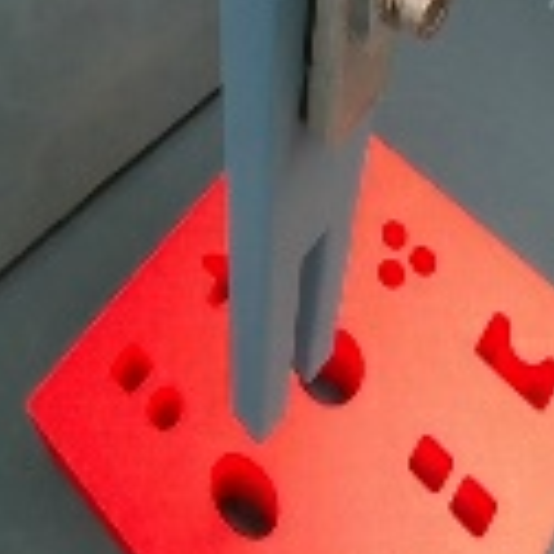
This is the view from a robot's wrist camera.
Of the two, the red block seen at (169, 450) and the spot at pixel (15, 283), which is closest to the camera?
red block seen at (169, 450)
Now find how far the spot at pixel (314, 459) is from the red block seen at (169, 450). Use centimeters.
7.2
Estimate the camera's range to the spot at pixel (393, 481). Use centimeters.
34.6
What's the camera's distance to the spot at pixel (248, 477) (centimeters)?
36.1
